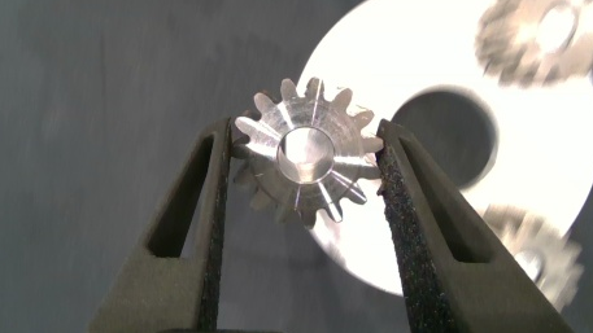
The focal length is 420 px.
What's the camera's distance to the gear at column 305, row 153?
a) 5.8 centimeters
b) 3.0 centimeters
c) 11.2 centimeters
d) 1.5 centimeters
c
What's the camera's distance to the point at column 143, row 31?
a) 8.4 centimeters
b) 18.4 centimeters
b
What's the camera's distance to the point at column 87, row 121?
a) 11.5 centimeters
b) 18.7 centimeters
b
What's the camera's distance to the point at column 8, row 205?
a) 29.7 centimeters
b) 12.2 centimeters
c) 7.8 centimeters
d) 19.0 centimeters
d
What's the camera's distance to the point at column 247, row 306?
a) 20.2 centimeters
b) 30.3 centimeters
a
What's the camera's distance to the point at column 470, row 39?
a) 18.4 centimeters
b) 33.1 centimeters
a
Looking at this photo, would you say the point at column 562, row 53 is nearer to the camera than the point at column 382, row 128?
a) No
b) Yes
a
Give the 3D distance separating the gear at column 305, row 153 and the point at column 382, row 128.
2.3 centimeters.
